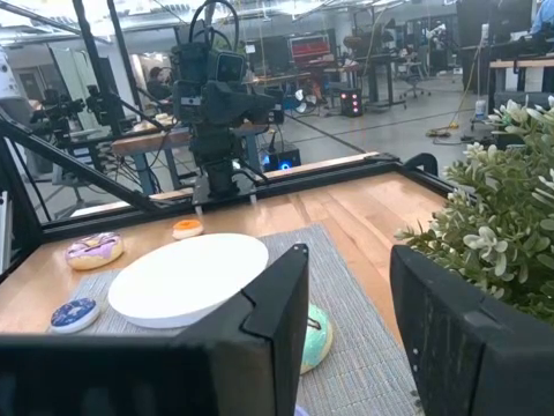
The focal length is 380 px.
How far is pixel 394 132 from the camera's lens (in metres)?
3.855

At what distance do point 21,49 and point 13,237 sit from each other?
119.66 inches

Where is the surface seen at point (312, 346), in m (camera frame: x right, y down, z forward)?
(0.030, 0.118, 0.318)

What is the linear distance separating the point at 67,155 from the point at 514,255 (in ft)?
2.406

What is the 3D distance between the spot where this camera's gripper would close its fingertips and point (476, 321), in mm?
49

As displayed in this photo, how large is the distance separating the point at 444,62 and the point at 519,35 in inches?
41.28

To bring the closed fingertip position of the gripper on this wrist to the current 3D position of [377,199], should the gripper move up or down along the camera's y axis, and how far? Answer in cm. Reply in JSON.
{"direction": "up", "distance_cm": 3.5}

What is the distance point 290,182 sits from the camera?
799 mm

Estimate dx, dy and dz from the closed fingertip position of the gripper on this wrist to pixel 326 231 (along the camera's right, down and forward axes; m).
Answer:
(0.057, 0.018, 0.473)

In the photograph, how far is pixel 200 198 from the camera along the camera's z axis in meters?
0.757

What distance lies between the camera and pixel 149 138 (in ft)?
6.518

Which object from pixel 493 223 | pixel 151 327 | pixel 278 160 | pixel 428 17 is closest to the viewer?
pixel 493 223

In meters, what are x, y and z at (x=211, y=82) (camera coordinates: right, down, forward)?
(-0.092, -0.179, 0.547)

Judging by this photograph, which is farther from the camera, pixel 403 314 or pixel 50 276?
pixel 50 276

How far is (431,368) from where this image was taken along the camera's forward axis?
75 mm

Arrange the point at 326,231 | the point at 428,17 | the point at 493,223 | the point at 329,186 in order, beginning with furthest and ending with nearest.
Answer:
the point at 428,17, the point at 329,186, the point at 326,231, the point at 493,223

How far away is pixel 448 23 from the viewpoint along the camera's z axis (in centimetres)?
412.3

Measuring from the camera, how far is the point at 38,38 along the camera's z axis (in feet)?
9.691

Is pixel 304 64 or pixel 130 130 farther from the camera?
pixel 304 64

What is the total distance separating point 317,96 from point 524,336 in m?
4.471

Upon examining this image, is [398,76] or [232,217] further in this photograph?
[398,76]

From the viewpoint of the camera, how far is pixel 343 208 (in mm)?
662

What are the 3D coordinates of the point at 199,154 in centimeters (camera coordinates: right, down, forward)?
(-14.4, -10.1, 72.1)

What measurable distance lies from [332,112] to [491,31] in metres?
1.767

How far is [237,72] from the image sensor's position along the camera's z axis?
605mm

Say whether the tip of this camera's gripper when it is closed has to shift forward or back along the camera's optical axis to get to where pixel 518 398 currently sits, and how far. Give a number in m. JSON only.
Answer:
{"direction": "back", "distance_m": 0.061}
